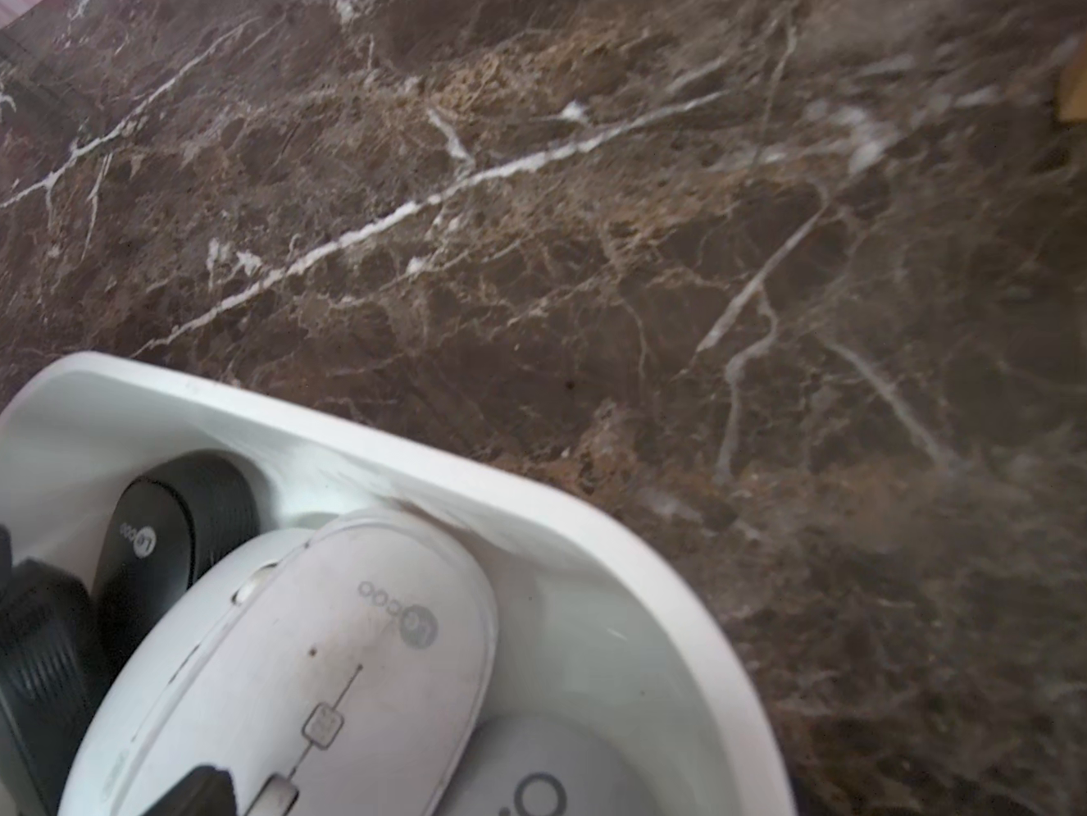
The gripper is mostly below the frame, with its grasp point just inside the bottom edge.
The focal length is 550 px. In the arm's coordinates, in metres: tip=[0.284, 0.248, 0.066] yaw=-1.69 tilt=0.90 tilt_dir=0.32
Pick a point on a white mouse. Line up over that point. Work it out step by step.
White mouse: at (309, 673)
Where the gripper would land: (579, 762)
Error right in the picture ≈ -0.038 m
Error up in the picture ≈ 0.019 m
Picture right, in the arm's axes = (cos(yaw), sin(yaw)) = (cos(-1.69), sin(-1.69)) = (-0.119, -0.993)
Picture up, in the arm's axes = (-sin(yaw), cos(yaw)) = (0.993, -0.119)
Move = error right * picture right + error up * picture up = -0.038 * (-0.119, -0.993) + 0.019 * (0.993, -0.119) = (0.023, 0.035) m
Target = tip + move = (0.284, 0.248) + (0.023, 0.035) = (0.307, 0.283) m
Distance to move = sqrt(0.023^2 + 0.035^2) = 0.042 m
Lined up to begin with (within 0.02 m)? 0.042 >= 0.02, so no
